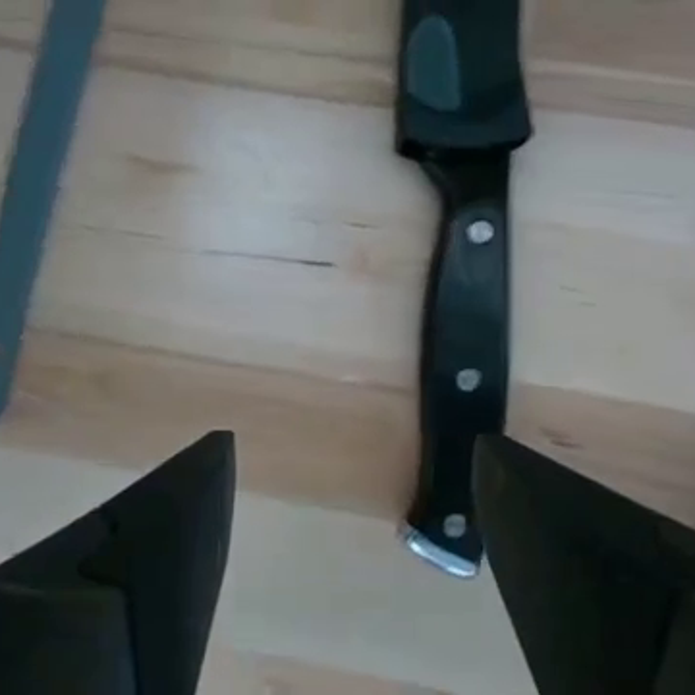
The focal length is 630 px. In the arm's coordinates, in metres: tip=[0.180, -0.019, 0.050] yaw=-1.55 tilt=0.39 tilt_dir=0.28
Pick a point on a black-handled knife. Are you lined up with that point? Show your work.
Black-handled knife: at (464, 122)
Spot straight below the gripper: (362, 421)
Offset right in the picture ≈ 0.026 m
Offset up in the picture ≈ 0.077 m
Picture right, in the arm's axes = (cos(yaw), sin(yaw)) = (cos(-1.55), sin(-1.55)) = (0.021, -1.000)
Picture up, in the arm's axes = (-sin(yaw), cos(yaw)) = (1.000, 0.021)
Move = offset right × picture right + offset up × picture up = 0.026 × (0.021, -1.000) + 0.077 × (1.000, 0.021) = (0.078, -0.024) m
New position = tip + move = (0.180, -0.019) + (0.078, -0.024) = (0.258, -0.043) m
Length of the move = √(0.078² + (-0.024)²) = 0.082 m
Lined up (within 0.02 m)? 0.082 ≥ 0.02, so no
